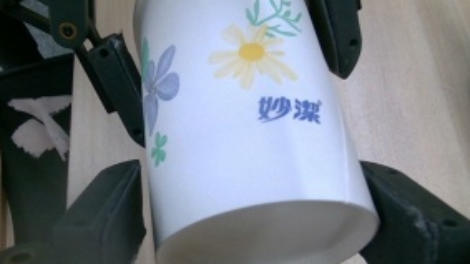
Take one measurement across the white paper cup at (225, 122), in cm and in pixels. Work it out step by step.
Physical size ≈ 3.9 cm
Edges: (147, 130), (339, 111)
Size in pixels = √((339 - 147)² + (130 - 111)²) = 193 px
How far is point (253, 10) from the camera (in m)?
0.074
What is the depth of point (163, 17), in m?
0.080
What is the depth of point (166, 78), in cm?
7.3
